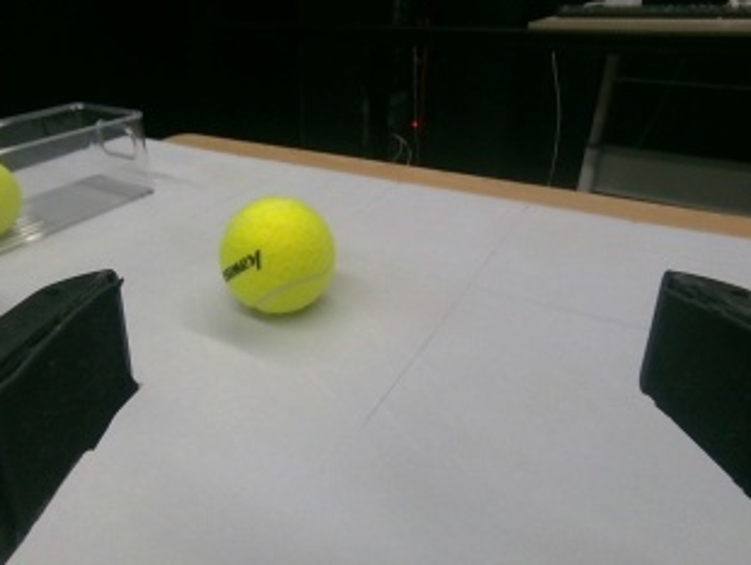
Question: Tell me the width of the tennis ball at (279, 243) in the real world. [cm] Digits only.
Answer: 6.0

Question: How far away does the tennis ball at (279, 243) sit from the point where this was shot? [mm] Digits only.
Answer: 273

